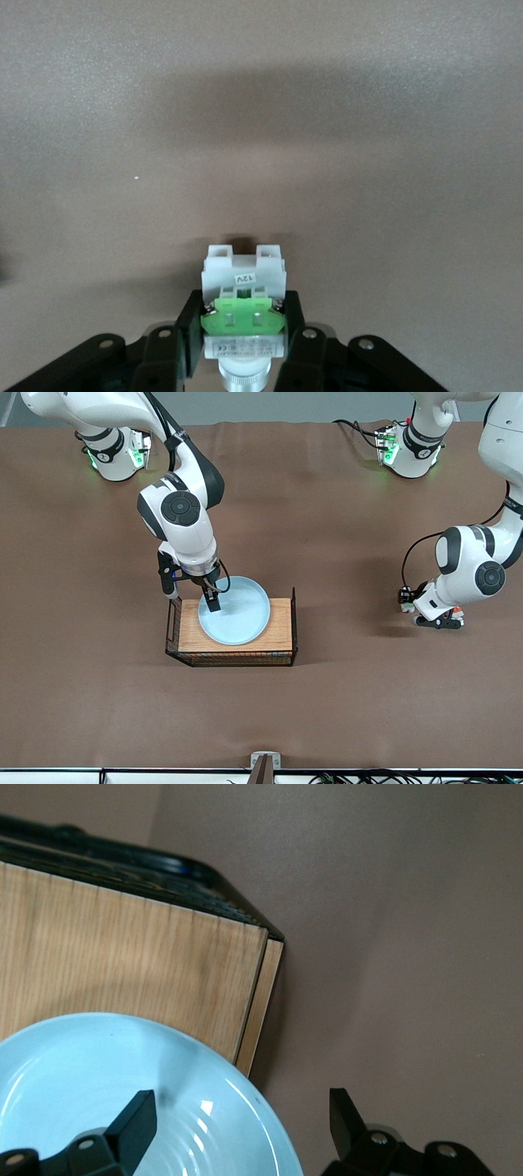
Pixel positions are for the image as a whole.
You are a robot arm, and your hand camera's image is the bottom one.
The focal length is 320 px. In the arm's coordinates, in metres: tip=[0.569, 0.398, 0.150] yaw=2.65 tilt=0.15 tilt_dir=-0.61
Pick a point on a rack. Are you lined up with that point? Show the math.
Rack: pixel (122, 946)
Spot straight below the gripper: (242, 1096)
Error right in the image: about -0.056 m
Error up in the image: about 0.078 m
Image right, in the arm's axes = (cos(yaw), sin(yaw)) = (cos(2.65), sin(2.65)) = (-0.882, 0.472)
Image up, in the arm's axes = (-sin(yaw), cos(yaw)) = (-0.472, -0.882)
Move = error right * image right + error up * image up = -0.056 * (-0.882, 0.472) + 0.078 * (-0.472, -0.882) = (0.013, -0.095) m
Target = tip + move = (0.569, 0.398) + (0.013, -0.095) = (0.582, 0.303) m
Distance to move = sqrt(0.013^2 + (-0.095)^2) = 0.096 m
Lined up (within 0.02 m)? 0.096 >= 0.02, so no
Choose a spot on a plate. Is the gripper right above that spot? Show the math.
Plate: pixel (97, 1062)
Spot straight below the gripper: (242, 1096)
Error right in the image: about -0.067 m
Error up in the image: about 0.022 m
Image right, in the arm's axes = (cos(yaw), sin(yaw)) = (cos(2.65), sin(2.65)) = (-0.882, 0.472)
Image up, in the arm's axes = (-sin(yaw), cos(yaw)) = (-0.472, -0.882)
Move = error right * image right + error up * image up = -0.067 * (-0.882, 0.472) + 0.022 * (-0.472, -0.882) = (0.049, -0.051) m
Target = tip + move = (0.569, 0.398) + (0.049, -0.051) = (0.618, 0.347) m
Distance to move = sqrt(0.049^2 + (-0.051)^2) = 0.071 m
Lined up (within 0.02 m)? 0.071 >= 0.02, so no
